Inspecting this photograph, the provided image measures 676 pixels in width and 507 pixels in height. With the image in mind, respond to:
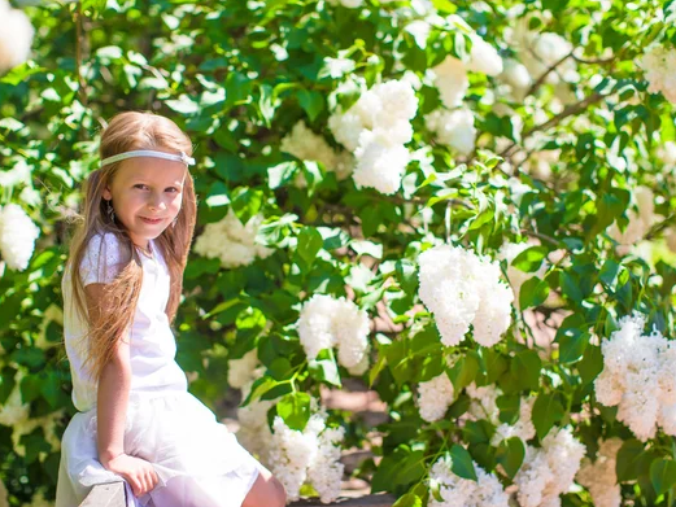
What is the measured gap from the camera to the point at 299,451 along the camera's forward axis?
221cm

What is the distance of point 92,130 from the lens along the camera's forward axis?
2.71 meters

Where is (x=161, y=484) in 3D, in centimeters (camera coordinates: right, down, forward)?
(-35, 46, 182)

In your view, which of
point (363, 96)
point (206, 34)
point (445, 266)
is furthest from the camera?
point (206, 34)

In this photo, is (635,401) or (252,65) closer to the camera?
(635,401)

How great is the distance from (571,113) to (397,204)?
2.78 ft

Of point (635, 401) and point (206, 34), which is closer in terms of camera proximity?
point (635, 401)

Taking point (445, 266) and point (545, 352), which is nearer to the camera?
point (445, 266)

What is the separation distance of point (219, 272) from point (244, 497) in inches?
31.7

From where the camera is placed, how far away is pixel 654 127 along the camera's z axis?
2.55 meters

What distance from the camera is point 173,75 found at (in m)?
2.81

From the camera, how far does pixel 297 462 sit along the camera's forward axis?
2.23 metres

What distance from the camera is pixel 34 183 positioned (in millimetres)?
2553

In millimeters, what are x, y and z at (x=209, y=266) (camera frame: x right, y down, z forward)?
(-347, 35, 2472)

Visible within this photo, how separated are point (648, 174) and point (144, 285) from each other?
202cm

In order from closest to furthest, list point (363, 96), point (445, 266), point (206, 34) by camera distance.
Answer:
point (445, 266) → point (363, 96) → point (206, 34)

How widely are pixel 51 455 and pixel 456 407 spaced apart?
45.1 inches

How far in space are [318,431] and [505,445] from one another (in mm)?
468

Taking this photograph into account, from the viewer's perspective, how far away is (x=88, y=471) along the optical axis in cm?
173

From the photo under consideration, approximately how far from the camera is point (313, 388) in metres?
2.42

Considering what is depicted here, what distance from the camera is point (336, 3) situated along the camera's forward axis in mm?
2645

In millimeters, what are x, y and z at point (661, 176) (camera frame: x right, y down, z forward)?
(1142, -271, 3206)

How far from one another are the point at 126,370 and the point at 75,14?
1.27 meters
